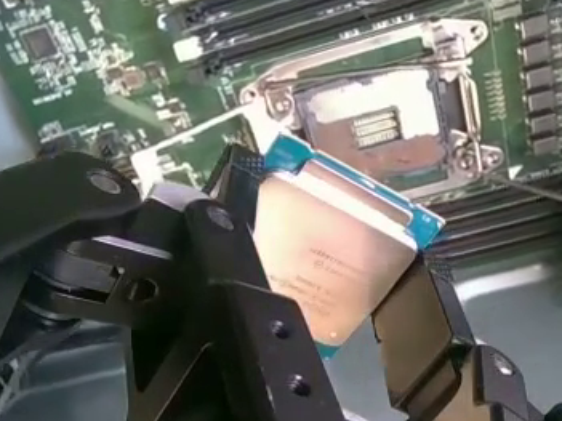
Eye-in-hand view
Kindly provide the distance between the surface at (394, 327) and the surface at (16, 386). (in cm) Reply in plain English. In the real scene, the surface at (394, 327) and the surface at (16, 386) are separated by 25.9 centimetres, point to point.
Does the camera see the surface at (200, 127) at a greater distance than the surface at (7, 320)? Yes.
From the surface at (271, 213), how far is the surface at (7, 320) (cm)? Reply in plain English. The real-world distance between the surface at (271, 213) and the surface at (7, 320) is approximately 6.5 centimetres.
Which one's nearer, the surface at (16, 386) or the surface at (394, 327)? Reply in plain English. Of the surface at (16, 386) and the surface at (394, 327), the camera is closer to the surface at (394, 327).
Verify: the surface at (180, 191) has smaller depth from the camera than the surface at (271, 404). No.
